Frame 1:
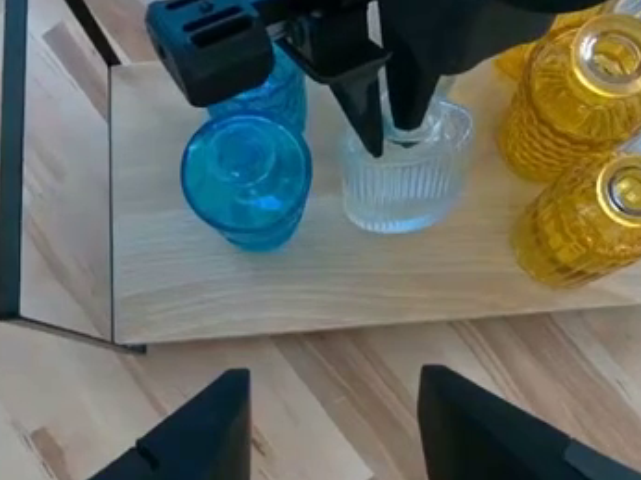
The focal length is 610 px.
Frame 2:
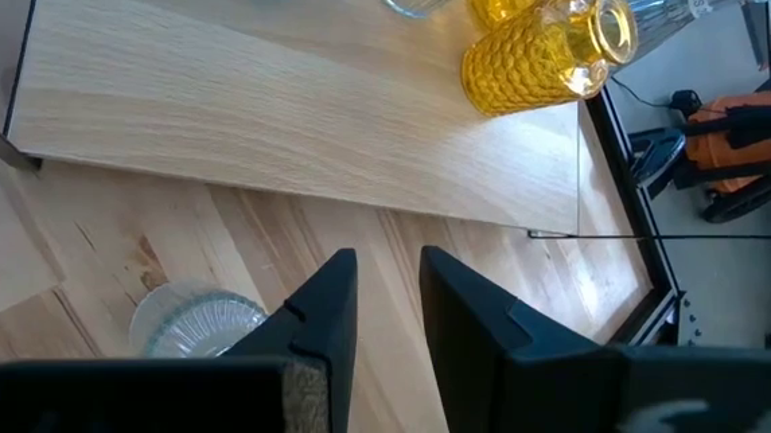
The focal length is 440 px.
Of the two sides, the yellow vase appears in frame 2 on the right.
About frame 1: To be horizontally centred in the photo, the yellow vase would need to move left.
